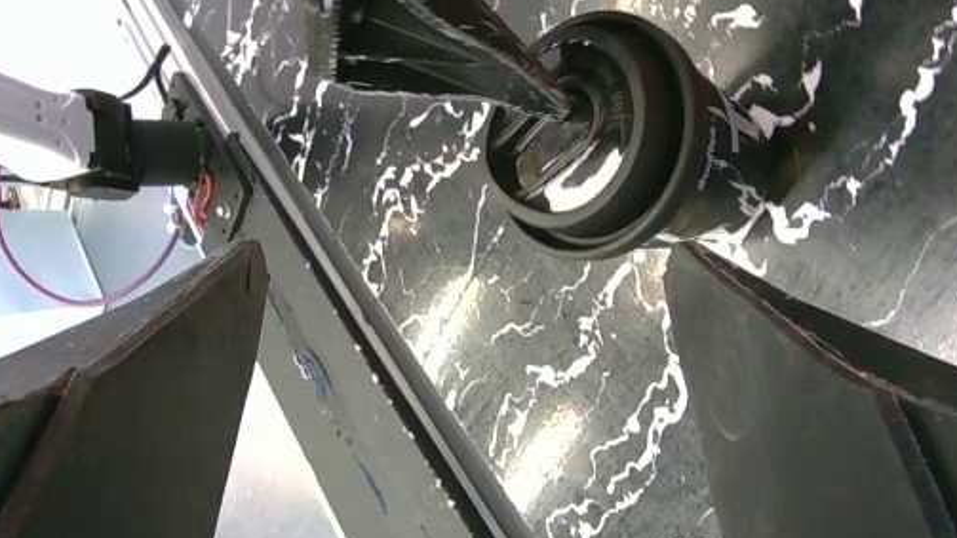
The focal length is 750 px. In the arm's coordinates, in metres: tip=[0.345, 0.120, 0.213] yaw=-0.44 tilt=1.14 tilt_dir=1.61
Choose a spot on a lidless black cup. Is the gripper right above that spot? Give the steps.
Lidless black cup: at (659, 162)
Spot straight below the gripper: (840, 230)
Offset right in the image: about -0.020 m
Offset up in the image: about 0.024 m
Image right, in the arm's axes = (cos(yaw), sin(yaw)) = (cos(-0.44), sin(-0.44)) = (0.905, -0.426)
Image up, in the arm's axes = (-sin(yaw), cos(yaw)) = (0.426, 0.905)
Move = offset right * image right + offset up * image up = -0.020 * (0.905, -0.426) + 0.024 * (0.426, 0.905) = (-0.008, 0.030) m
New position = tip + move = (0.345, 0.120) + (-0.008, 0.030) = (0.337, 0.150) m
Distance to move = sqrt((-0.008)^2 + 0.030^2) = 0.031 m
Lined up (within 0.02 m)? 0.031 >= 0.02, so no
